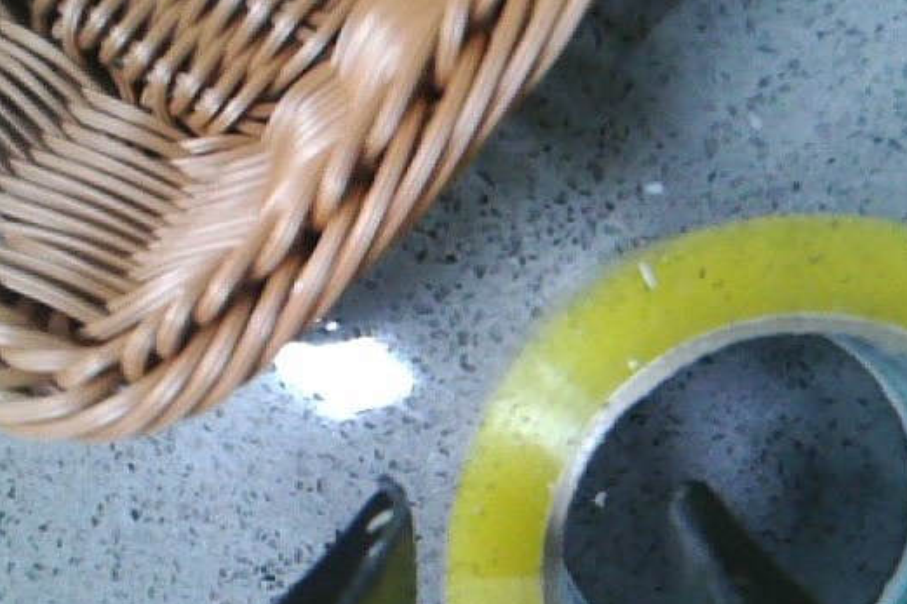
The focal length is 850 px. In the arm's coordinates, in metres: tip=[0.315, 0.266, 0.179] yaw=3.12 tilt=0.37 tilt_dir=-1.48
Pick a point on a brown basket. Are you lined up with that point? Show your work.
Brown basket: at (221, 107)
Where the gripper would land: (539, 527)
Error right in the image ≈ -0.059 m
Error up in the image ≈ 0.073 m
Image right, in the arm's axes = (cos(yaw), sin(yaw)) = (cos(3.12), sin(3.12)) = (-1.000, 0.022)
Image up, in the arm's axes = (-sin(yaw), cos(yaw)) = (-0.022, -1.000)
Move = error right × image right + error up × image up = -0.059 × (-1.000, 0.022) + 0.073 × (-0.022, -1.000) = (0.057, -0.074) m
New position = tip + move = (0.315, 0.266) + (0.057, -0.074) = (0.372, 0.192) m
Distance to move = √(0.057² + (-0.074)²) = 0.093 m
Lined up (within 0.02 m)? 0.093 ≥ 0.02, so no
